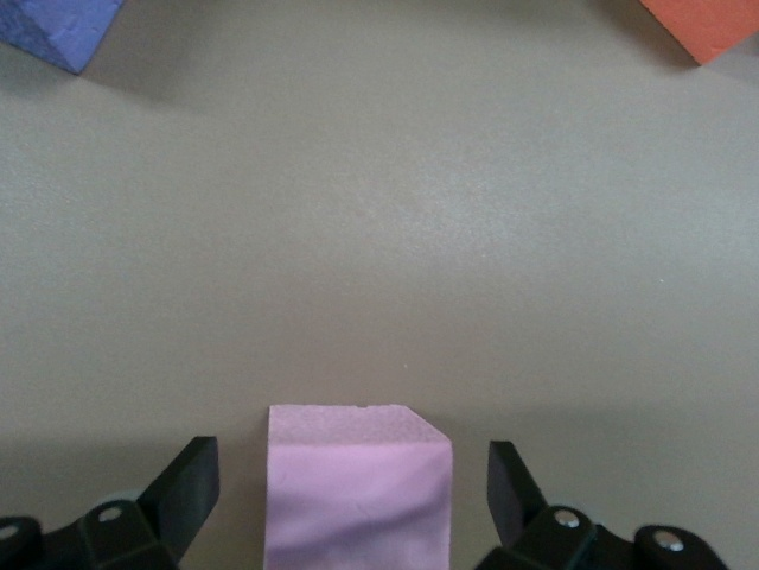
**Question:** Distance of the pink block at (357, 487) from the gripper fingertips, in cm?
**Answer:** 3.4 cm

